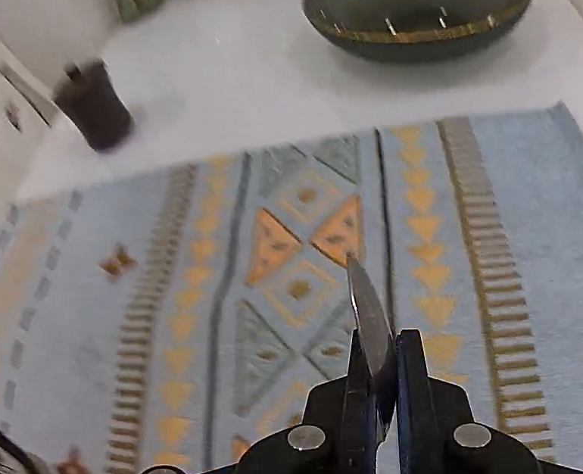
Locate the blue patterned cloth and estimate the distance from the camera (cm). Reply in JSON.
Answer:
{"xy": [562, 235], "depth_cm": 30.4}

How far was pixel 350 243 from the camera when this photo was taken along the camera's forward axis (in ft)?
1.19

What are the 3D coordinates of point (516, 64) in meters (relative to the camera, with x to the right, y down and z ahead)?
(0.238, -0.189, 0.438)

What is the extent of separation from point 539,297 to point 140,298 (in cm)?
32.4

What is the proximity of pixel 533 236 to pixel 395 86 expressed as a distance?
234 millimetres

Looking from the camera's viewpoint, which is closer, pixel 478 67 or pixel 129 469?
pixel 129 469

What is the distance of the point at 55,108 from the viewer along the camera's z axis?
30.94 inches

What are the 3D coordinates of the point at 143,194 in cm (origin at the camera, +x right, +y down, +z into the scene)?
(-16.2, -4.5, 48.8)

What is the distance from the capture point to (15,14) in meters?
0.73

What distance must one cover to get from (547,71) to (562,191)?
177 millimetres

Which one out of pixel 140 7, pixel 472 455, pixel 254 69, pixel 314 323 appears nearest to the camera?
pixel 472 455

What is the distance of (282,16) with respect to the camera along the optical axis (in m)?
0.65

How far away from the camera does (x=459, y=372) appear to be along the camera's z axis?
0.902ft

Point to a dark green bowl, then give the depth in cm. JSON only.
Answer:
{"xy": [422, 11], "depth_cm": 51.1}

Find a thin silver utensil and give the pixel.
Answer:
[369,318]

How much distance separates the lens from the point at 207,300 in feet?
1.22

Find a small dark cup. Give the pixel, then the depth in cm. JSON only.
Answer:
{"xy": [96, 110], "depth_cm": 52.2}

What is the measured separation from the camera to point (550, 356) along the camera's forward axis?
0.846 feet

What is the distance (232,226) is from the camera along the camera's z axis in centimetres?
41.7

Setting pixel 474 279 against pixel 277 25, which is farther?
pixel 277 25

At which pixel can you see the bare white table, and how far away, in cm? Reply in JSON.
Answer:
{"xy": [236, 83], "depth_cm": 56.2}

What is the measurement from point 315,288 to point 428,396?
257mm
